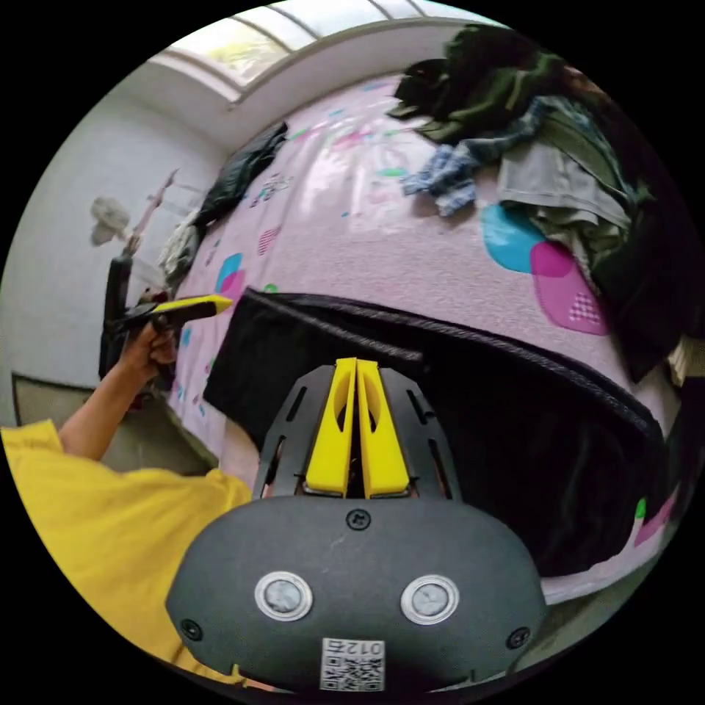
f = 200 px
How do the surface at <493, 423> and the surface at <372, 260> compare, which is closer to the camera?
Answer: surface at <493, 423>
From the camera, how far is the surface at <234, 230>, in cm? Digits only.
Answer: 62.1
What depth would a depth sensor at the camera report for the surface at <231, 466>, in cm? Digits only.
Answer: 39.2
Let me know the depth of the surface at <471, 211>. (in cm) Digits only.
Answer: 25.8
